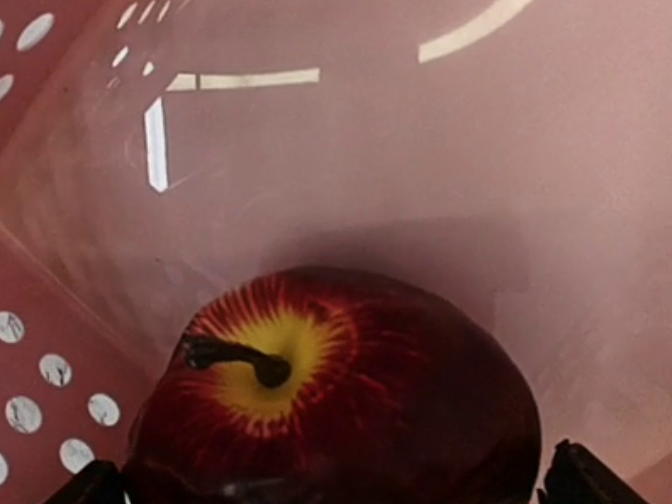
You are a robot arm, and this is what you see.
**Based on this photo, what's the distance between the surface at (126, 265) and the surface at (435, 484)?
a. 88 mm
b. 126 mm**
a

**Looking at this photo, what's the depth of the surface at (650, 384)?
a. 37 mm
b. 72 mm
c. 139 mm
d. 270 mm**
c

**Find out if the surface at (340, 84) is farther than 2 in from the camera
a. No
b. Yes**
b

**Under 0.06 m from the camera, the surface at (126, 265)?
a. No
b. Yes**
a

